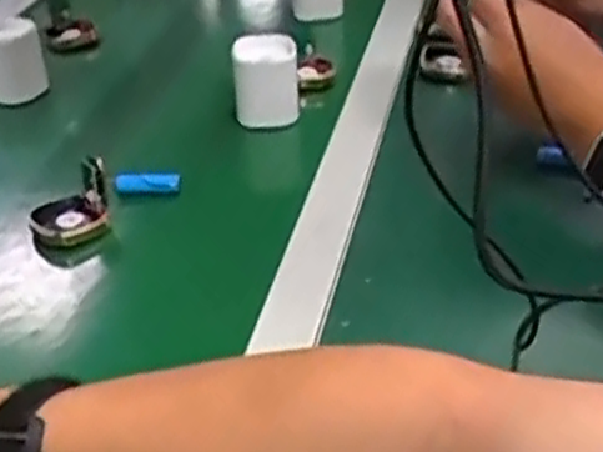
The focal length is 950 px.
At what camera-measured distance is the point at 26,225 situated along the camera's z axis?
2.341 ft

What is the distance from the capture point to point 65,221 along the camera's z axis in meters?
0.729

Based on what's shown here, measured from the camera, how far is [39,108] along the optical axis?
93.0cm

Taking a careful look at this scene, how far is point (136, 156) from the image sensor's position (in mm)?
885

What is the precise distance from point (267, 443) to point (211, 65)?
51.9 centimetres

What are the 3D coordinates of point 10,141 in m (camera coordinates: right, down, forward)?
(-0.267, -0.077, 0.872)

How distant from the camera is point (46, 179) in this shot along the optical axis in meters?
0.789

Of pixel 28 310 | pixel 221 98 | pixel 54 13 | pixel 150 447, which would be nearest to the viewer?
pixel 150 447

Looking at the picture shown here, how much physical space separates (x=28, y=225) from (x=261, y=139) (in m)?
0.241

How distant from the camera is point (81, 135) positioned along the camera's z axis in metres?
0.845

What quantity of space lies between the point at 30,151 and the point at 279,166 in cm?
22.3

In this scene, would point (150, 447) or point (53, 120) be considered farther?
point (53, 120)

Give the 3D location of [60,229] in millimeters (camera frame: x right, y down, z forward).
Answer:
(-181, 2, 714)

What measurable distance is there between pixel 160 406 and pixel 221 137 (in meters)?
0.480

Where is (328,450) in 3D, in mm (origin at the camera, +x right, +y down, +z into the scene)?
(10, 85, 366)

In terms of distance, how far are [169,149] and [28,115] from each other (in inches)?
6.05

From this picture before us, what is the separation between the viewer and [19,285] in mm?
696

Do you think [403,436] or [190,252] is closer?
[403,436]

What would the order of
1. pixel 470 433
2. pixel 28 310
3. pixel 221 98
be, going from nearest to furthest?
pixel 470 433 → pixel 28 310 → pixel 221 98

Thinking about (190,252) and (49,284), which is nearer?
(49,284)

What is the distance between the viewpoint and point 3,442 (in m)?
0.430

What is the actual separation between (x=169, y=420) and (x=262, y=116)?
1.608 feet

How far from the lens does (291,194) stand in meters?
0.866
